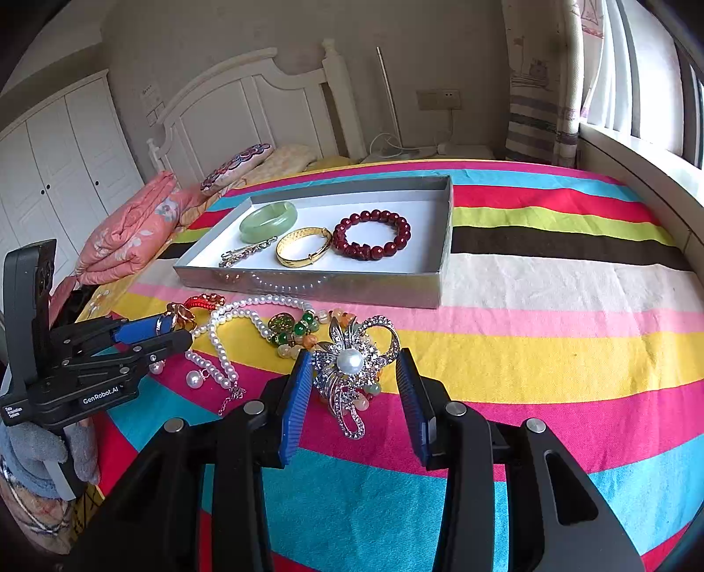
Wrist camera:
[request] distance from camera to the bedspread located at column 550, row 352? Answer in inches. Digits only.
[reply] 5.1
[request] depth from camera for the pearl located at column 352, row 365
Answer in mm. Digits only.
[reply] 117
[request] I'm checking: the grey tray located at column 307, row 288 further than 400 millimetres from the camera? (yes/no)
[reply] no
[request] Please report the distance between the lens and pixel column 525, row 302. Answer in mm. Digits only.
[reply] 161
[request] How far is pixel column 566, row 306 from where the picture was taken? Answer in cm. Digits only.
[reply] 14.9
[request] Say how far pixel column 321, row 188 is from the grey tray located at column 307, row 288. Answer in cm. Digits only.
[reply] 18.2
